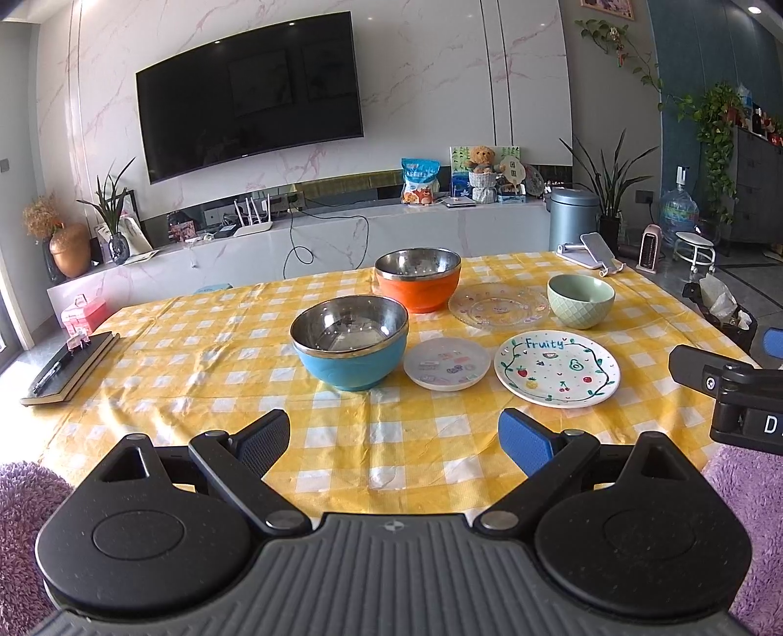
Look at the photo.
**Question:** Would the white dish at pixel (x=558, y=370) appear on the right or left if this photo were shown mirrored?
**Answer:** left

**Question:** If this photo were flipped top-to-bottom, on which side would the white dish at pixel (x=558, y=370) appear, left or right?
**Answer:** right

